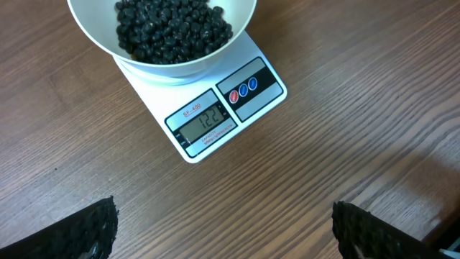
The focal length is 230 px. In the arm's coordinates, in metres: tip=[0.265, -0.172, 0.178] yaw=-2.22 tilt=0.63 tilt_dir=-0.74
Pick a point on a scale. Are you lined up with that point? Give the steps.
Scale: pixel (262, 91)
Going straight down, the gripper lands at: (219, 185)
Gap right in the picture: about 0.051 m
Gap up in the picture: about 0.113 m
Picture right, in the arm's axes = (cos(yaw), sin(yaw)) = (cos(-2.22), sin(-2.22)) = (-0.605, -0.797)
Picture up, in the arm's axes = (-sin(yaw), cos(yaw)) = (0.797, -0.605)
Move = gap right * picture right + gap up * picture up = 0.051 * (-0.605, -0.797) + 0.113 * (0.797, -0.605) = (0.059, -0.109) m
Goal = tip + move = (0.265, -0.172) + (0.059, -0.109) = (0.324, -0.281) m
Distance to move = sqrt(0.059^2 + (-0.109)^2) = 0.124 m
Lined up (within 0.02 m)? 0.124 >= 0.02, so no
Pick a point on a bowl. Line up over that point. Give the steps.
Bowl: pixel (174, 67)
Going straight down, the gripper lands at: (219, 185)
Gap right in the picture: about -0.042 m
Gap up in the picture: about 0.103 m
Picture right, in the arm's axes = (cos(yaw), sin(yaw)) = (cos(-2.22), sin(-2.22)) = (-0.605, -0.797)
Picture up, in the arm's axes = (-sin(yaw), cos(yaw)) = (0.797, -0.605)
Move = gap right * picture right + gap up * picture up = -0.042 * (-0.605, -0.797) + 0.103 * (0.797, -0.605) = (0.108, -0.029) m
Goal = tip + move = (0.265, -0.172) + (0.108, -0.029) = (0.373, -0.201) m
Distance to move = sqrt(0.108^2 + (-0.029)^2) = 0.112 m
Lined up to begin with (within 0.02 m)? 0.112 >= 0.02, so no
